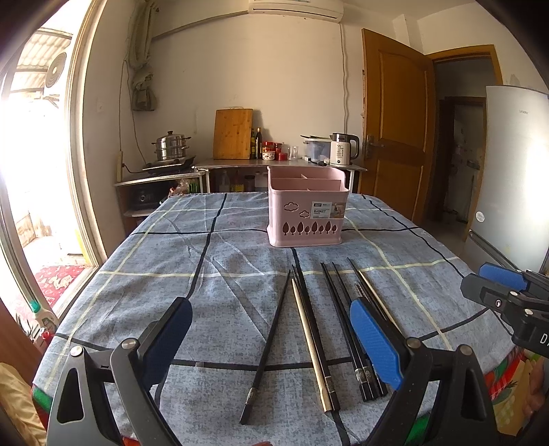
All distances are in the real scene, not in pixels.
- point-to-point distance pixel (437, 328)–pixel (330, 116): 1.85 m.
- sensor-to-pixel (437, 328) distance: 0.20 m.
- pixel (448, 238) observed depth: 2.05 m.
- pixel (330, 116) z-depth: 1.57 m.
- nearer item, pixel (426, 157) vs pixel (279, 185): Pixel (279, 185).
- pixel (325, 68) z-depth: 1.35 m.
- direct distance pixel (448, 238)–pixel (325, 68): 2.47 m.
